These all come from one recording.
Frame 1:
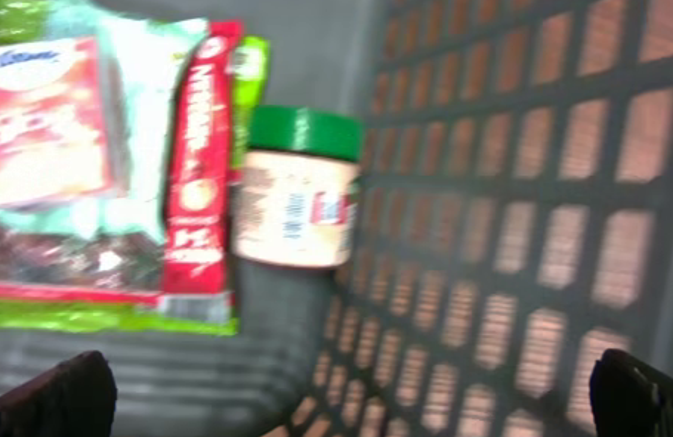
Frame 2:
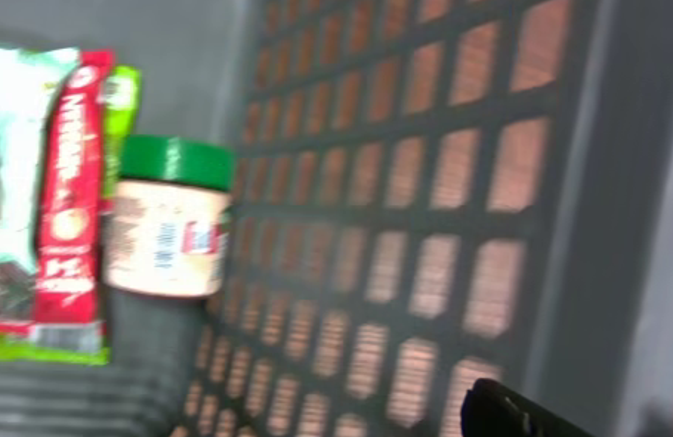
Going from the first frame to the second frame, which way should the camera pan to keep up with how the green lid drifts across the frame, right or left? left
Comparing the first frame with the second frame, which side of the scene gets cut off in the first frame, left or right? right
